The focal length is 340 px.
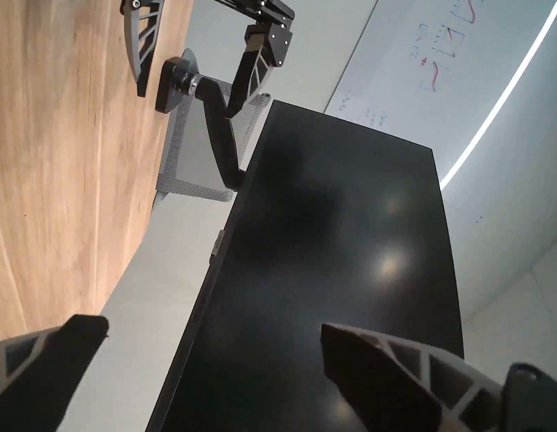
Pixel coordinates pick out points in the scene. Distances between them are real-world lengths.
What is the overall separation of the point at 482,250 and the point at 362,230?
2230 mm

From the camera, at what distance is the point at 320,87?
1870 mm

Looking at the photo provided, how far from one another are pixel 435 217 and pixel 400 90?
1438mm

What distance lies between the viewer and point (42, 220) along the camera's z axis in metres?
0.34

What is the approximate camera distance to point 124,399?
2137 millimetres

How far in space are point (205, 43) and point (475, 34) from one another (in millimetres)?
1386

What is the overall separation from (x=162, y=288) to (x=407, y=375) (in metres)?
3.04

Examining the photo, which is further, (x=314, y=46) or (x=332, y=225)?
(x=314, y=46)

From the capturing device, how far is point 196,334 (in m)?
0.36

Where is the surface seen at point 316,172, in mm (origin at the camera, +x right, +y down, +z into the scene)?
(68, -77, 601)

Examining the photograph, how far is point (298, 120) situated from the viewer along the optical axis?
27.37 inches

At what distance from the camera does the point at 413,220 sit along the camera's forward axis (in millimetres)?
583

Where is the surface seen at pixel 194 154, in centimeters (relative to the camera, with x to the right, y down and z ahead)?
(-31.3, -24.1, 124.6)

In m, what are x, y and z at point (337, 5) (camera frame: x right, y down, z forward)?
(0.307, -1.026, 1.618)

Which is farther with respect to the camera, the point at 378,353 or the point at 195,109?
the point at 195,109

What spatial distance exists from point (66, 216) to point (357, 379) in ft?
1.45

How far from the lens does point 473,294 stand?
8.449 feet

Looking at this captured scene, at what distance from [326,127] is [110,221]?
18.48 inches

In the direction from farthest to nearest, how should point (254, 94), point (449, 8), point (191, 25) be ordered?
point (191, 25), point (449, 8), point (254, 94)

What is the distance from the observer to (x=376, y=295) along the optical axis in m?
0.46

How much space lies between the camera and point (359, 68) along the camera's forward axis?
5.852ft

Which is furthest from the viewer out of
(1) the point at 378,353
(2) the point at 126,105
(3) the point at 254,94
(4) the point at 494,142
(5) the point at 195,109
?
(4) the point at 494,142

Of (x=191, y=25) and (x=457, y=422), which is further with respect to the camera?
(x=191, y=25)
